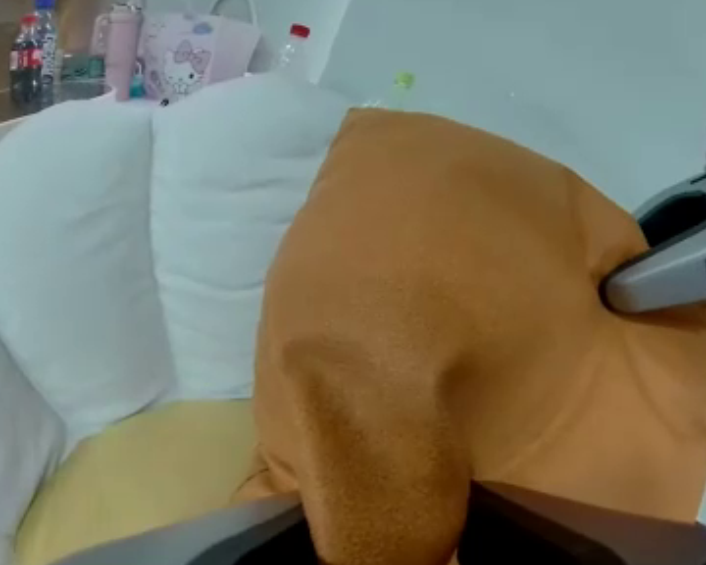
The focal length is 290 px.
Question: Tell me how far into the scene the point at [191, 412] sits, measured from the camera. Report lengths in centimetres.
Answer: 30.0

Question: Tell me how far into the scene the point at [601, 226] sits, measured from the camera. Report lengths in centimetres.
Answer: 15.4

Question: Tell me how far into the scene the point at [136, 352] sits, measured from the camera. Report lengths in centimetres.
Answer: 27.5

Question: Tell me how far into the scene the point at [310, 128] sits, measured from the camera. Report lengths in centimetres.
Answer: 31.4

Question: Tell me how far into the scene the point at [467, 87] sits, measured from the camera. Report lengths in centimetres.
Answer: 53.7

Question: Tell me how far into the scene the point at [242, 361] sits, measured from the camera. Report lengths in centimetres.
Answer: 32.6

